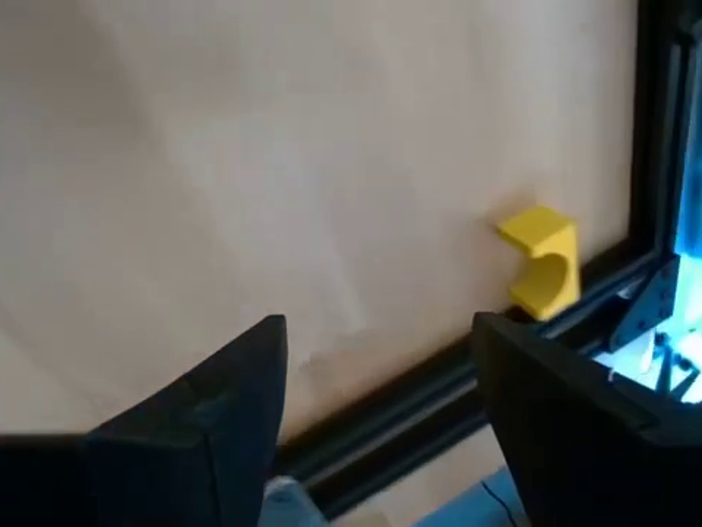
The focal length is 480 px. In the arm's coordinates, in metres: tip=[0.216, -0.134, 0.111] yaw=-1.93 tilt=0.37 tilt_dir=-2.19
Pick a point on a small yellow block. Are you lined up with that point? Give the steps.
Small yellow block: pixel (540, 232)
Spot straight below the gripper: (260, 191)
Error right in the picture ≈ 0.159 m
Error up in the picture ≈ -0.039 m
Picture right, in the arm's axes = (cos(yaw), sin(yaw)) = (cos(-1.93), sin(-1.93)) = (-0.352, -0.936)
Picture up, in the arm's axes = (-sin(yaw), cos(yaw)) = (0.936, -0.352)
Move = error right × picture right + error up × picture up = 0.159 × (-0.352, -0.936) + (-0.039) × (0.936, -0.352) = (-0.092, -0.135) m
Target = tip + move = (0.216, -0.134) + (-0.092, -0.135) = (0.124, -0.269) m
Length of the move = √((-0.092)² + (-0.135)²) = 0.163 m
Lined up (within 0.02 m)? 0.163 ≥ 0.02, so no
